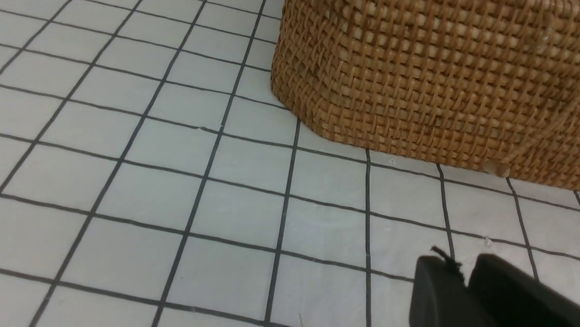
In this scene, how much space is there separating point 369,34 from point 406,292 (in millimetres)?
133

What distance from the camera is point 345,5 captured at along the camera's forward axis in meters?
0.246

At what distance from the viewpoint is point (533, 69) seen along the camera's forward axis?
0.254m

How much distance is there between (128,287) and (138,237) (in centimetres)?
2.7

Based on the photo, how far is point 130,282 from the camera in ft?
0.687

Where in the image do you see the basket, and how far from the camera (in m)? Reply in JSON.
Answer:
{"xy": [441, 71], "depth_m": 0.260}

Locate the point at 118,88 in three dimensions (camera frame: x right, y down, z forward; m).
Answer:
(-0.108, -0.047, 0.296)

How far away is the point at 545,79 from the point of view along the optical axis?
0.845 ft

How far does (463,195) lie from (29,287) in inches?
9.35

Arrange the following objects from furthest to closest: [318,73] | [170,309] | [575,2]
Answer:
[318,73]
[575,2]
[170,309]

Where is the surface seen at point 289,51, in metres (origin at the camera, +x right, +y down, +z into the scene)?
(0.000, -0.069, 0.294)

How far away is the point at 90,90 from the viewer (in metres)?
0.290

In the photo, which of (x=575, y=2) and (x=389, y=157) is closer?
(x=575, y=2)

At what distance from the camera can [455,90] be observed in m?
0.267

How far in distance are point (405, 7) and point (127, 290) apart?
19.0 centimetres

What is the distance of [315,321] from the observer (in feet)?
0.702

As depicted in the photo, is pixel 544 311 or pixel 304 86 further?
pixel 304 86

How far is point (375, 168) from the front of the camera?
0.291 meters
